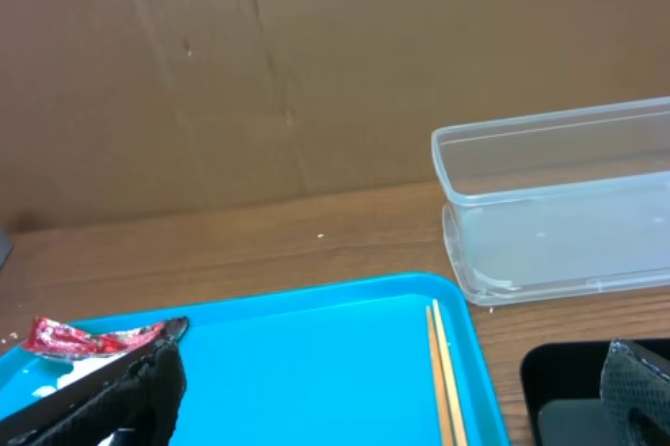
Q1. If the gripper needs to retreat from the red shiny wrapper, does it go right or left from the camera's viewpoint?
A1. right

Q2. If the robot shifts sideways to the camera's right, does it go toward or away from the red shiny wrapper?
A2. away from

